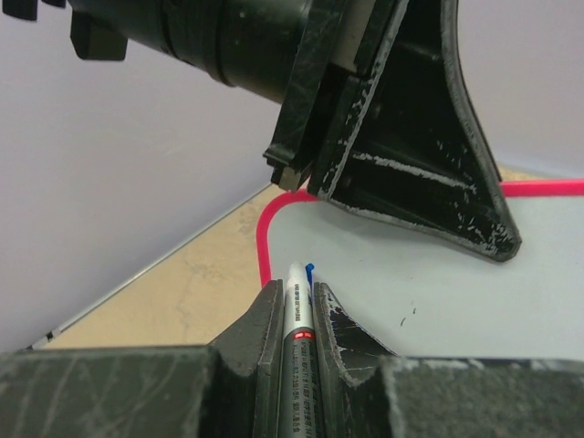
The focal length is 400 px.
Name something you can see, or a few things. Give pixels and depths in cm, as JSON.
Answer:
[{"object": "silver marker", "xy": [295, 320], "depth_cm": 11.5}]

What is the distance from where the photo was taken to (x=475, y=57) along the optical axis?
561 millimetres

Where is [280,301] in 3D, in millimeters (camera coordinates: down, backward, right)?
(25, -118, -3)

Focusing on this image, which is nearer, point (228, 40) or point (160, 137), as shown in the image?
point (228, 40)

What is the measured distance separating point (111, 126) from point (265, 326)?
0.57 meters

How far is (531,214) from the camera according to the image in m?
0.15

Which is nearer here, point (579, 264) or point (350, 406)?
point (350, 406)

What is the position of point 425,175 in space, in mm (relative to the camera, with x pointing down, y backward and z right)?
(-16, -148, 50)

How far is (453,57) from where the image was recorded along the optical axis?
0.12 m

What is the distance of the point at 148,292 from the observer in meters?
0.58

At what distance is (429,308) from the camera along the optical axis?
0.18 m

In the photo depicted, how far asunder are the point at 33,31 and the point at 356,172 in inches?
20.37

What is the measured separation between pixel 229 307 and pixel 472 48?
494mm

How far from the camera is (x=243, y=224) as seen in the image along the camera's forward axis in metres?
0.65

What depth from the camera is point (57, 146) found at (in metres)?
0.54

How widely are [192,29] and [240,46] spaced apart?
0.02 meters

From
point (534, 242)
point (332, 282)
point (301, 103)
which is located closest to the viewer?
point (301, 103)

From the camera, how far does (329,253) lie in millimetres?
194
